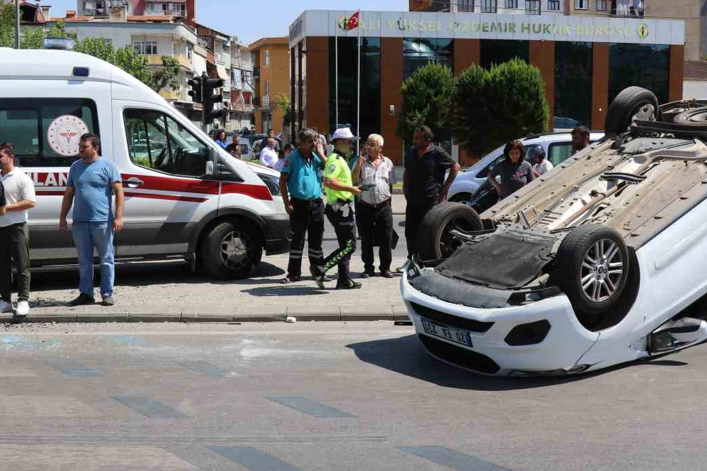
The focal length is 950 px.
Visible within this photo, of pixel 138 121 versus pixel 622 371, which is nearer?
pixel 622 371

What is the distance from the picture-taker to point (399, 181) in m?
45.5

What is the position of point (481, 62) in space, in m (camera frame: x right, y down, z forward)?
(8.16, -11.13, 61.14)

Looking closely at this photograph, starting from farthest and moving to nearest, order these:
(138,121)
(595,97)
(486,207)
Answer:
1. (595,97)
2. (486,207)
3. (138,121)

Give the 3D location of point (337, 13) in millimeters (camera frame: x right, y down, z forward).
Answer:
(-984, -13563, 57747)

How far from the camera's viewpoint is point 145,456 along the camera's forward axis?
5299mm

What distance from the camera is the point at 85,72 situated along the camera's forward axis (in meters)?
10.9

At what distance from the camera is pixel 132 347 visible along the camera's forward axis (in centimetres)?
821

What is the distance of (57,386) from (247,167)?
217 inches

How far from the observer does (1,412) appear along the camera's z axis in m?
6.15

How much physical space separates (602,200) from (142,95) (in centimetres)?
589

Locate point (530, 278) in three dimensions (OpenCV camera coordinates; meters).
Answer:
(1.26, 0.31, 6.86)

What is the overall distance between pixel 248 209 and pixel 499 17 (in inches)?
2073

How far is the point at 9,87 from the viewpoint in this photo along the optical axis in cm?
1067

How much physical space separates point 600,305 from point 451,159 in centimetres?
500

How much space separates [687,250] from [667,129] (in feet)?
5.91

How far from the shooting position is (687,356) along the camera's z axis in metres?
7.86

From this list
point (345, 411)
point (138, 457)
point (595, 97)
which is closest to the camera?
point (138, 457)

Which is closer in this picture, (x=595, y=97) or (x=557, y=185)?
(x=557, y=185)

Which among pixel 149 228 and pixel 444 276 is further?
pixel 149 228

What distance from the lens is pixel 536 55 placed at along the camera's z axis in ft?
204

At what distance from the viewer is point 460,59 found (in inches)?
2378

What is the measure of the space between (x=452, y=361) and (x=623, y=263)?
1.46 metres
